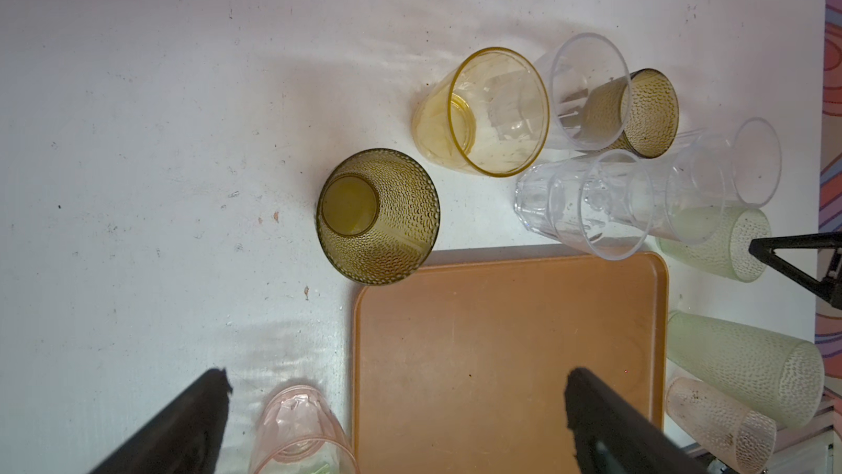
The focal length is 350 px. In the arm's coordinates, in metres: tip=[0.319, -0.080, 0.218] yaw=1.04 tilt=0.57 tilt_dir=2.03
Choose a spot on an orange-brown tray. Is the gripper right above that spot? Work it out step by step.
Orange-brown tray: at (472, 338)
Going straight down, the gripper lands at: (308, 260)
Error right in the image ≈ 0.153 m
Error up in the image ≈ -0.079 m
Image right, in the arm's axes = (cos(yaw), sin(yaw)) = (cos(1.04), sin(1.04)) = (0.506, 0.862)
Image up, in the arm's axes = (-sin(yaw), cos(yaw)) = (-0.862, 0.506)
Move = error right × image right + error up × image up = 0.153 × (0.506, 0.862) + (-0.079) × (-0.862, 0.506) = (0.146, 0.092) m
Target = tip + move = (0.319, -0.080) + (0.146, 0.092) = (0.465, 0.012) m
Length of the move = √(0.146² + 0.092²) = 0.173 m
Lined up (within 0.02 m)? 0.173 ≥ 0.02, so no
